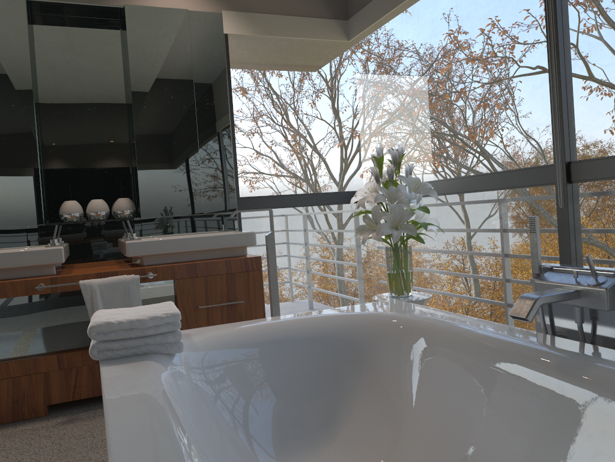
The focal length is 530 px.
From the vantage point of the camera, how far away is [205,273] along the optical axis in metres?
3.04

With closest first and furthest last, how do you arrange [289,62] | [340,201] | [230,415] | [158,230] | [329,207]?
[230,415] → [158,230] → [340,201] → [289,62] → [329,207]

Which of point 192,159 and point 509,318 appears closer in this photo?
point 192,159

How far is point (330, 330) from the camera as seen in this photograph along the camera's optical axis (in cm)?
219

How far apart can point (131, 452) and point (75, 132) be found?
2.83 metres

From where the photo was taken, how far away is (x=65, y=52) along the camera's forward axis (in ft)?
11.1

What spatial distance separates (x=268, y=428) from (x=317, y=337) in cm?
40

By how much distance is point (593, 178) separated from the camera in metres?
2.18

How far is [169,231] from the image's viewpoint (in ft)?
11.2

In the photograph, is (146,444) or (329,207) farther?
(329,207)

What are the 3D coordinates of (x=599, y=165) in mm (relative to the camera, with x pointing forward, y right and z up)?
(2145, 1174, 243)

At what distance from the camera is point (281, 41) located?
955cm

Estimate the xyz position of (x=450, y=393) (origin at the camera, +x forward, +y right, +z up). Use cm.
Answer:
(179, 48, -57)

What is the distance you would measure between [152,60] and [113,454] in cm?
283

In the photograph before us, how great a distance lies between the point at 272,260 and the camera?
3.39 meters

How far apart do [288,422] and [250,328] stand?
390 mm

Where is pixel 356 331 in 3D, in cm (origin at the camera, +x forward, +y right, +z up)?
(218, 20, -43)

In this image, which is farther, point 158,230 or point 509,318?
point 509,318

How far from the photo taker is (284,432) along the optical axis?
6.53 ft

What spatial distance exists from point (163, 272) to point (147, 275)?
10 cm

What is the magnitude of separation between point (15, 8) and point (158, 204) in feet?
4.53

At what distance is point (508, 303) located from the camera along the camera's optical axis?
5925 millimetres

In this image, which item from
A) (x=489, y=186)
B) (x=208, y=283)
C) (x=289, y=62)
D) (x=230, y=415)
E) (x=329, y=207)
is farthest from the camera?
(x=329, y=207)
